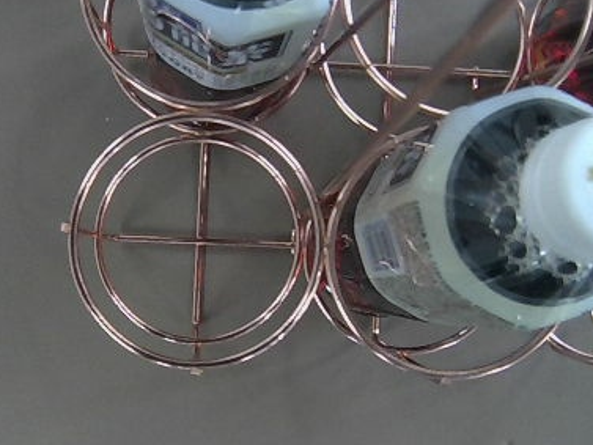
(1) camera to the surface at x=312, y=280 distance pls
Measure in mm.
Solution: about 317 millimetres
(2) What's the camera's distance to the basket seen at x=195, y=239? Measure in mm.
Solution: about 346 millimetres
(3) Next, the distance between the surface at x=287, y=62 and the basket seen at x=195, y=239. Measure in mm.
Solution: about 118 millimetres
